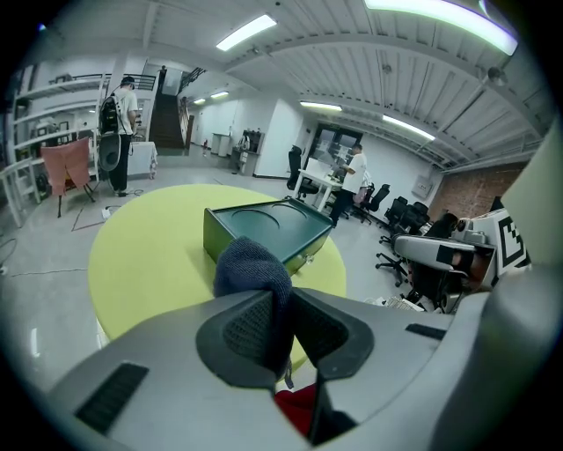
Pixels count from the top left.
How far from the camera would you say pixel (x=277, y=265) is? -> 100 mm
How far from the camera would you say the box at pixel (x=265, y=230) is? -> 217 mm
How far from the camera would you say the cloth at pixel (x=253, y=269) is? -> 98 mm
